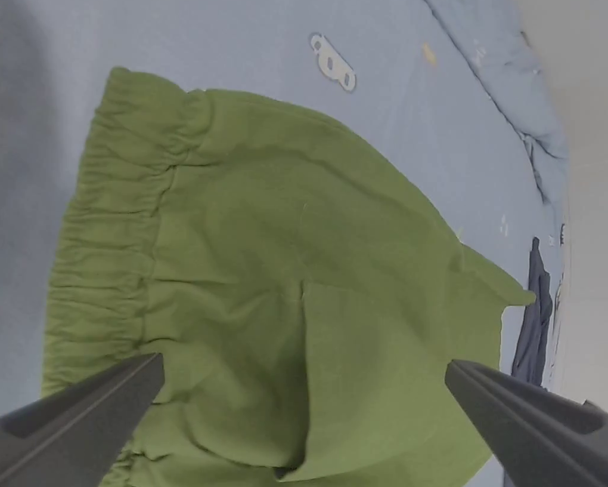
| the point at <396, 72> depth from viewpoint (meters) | 0.265 |
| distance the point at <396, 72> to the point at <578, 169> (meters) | 1.266 |
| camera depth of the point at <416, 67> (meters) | 0.295 |
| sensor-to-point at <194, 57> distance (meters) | 0.141 |
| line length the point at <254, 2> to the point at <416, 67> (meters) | 0.208 |
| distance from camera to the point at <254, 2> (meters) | 0.165 |
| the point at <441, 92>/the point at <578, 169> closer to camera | point at <441, 92> |
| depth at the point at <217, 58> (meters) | 0.150 |
